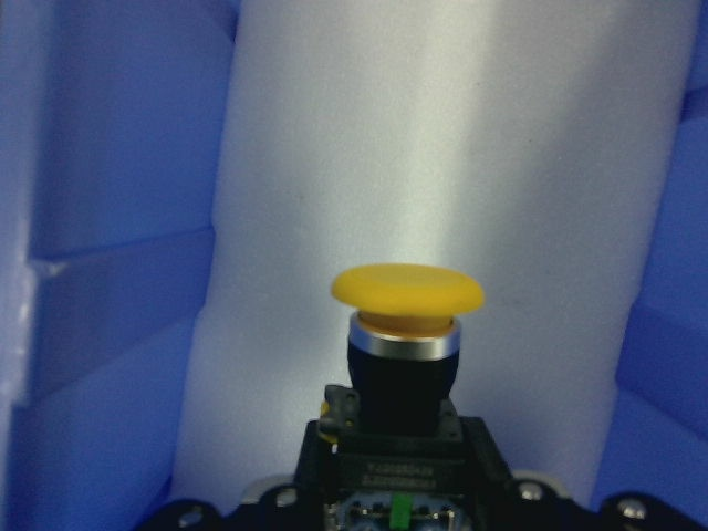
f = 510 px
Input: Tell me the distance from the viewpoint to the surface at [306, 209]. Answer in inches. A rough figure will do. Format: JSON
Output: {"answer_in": 8}
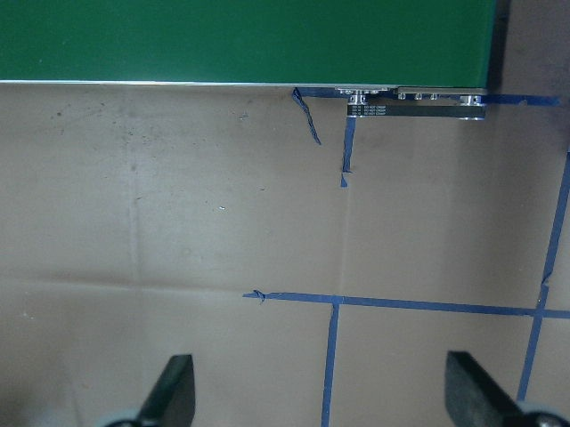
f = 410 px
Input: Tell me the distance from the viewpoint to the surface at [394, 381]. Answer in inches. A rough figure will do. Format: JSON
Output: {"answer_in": 21}
